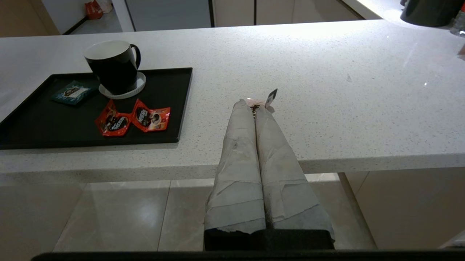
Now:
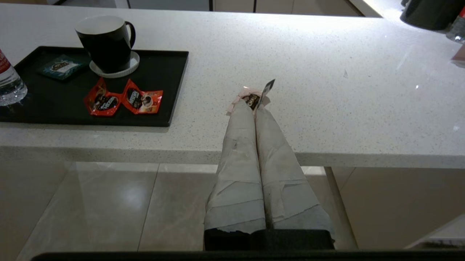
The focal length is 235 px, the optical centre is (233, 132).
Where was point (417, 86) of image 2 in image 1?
[424, 84]
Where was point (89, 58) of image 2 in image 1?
[98, 81]
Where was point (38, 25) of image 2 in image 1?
[50, 55]
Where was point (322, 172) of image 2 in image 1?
[336, 178]
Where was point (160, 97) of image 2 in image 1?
[167, 114]
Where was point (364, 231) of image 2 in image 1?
[385, 237]
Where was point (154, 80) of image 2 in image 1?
[160, 98]
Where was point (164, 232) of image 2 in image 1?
[179, 249]
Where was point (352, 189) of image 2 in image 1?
[368, 194]
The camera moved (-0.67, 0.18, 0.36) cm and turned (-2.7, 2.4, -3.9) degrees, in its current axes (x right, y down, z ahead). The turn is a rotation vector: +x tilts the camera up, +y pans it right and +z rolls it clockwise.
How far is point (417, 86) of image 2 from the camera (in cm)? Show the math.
Match in image 1: (424, 84)
Lens distortion: small
With the camera's turn undone = (424, 84) rotated by (2.7, -2.4, 3.9) degrees = (413, 87)
Shift in x = 413 - 417 = -4 px, too small to triangulate
Depth ~ 51.1 cm
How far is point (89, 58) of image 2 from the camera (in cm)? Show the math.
Match in image 1: (98, 81)
Lens distortion: small
With the camera's turn undone = (98, 81) rotated by (2.7, -2.4, 3.9) degrees = (87, 58)
Shift in x = 87 - 89 = -2 px, too small to triangulate
Depth ~ 54.3 cm
